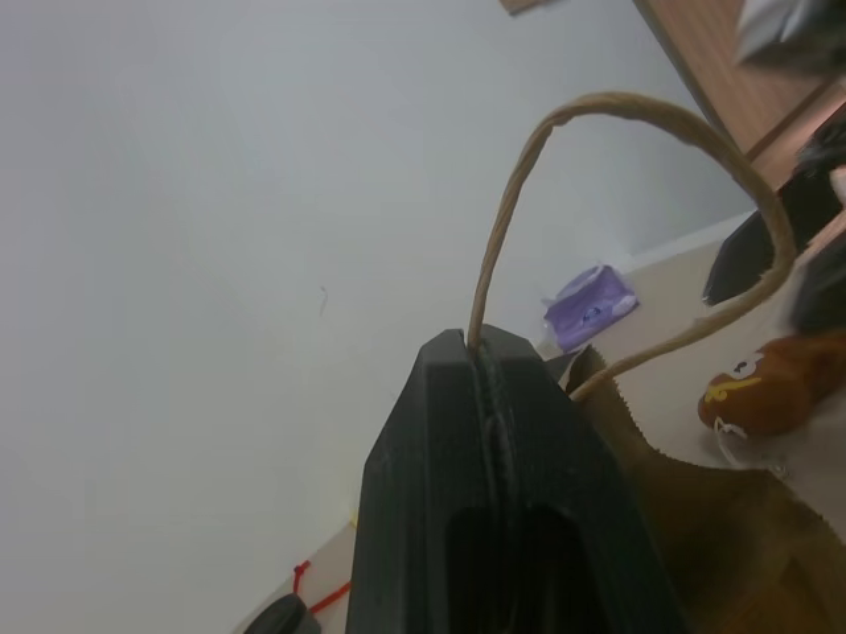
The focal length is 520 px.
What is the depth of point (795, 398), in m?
0.306
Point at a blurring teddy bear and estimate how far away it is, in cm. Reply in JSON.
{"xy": [768, 395], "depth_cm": 30.9}
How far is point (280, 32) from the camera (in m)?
0.783
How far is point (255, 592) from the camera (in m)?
0.591
